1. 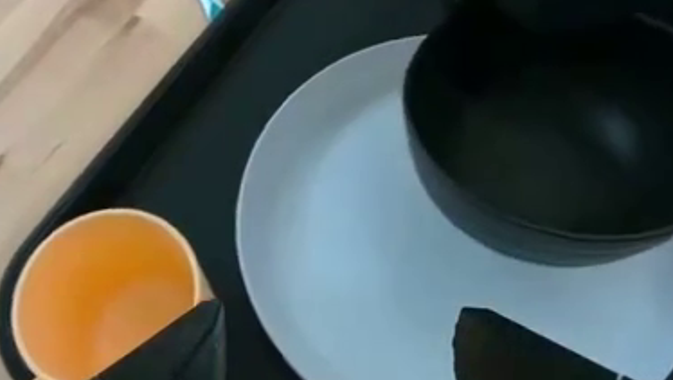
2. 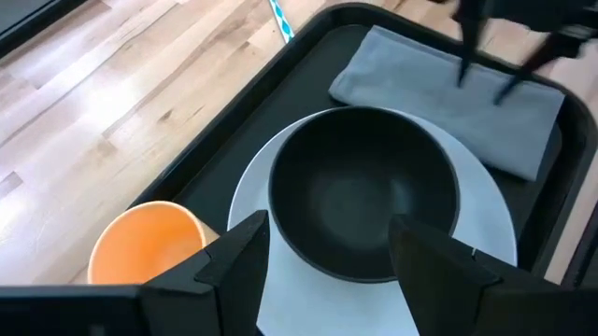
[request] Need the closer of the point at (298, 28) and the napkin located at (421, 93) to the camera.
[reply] The napkin located at (421, 93)
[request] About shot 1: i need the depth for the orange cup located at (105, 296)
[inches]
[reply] About 12.9 inches
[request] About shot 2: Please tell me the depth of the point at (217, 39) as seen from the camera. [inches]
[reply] About 17.5 inches
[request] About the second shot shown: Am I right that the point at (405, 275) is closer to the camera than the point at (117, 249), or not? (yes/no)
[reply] Yes
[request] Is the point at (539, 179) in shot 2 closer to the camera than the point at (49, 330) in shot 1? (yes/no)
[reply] No
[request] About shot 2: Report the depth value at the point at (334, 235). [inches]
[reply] About 11.7 inches
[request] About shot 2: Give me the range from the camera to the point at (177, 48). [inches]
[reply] About 17.4 inches
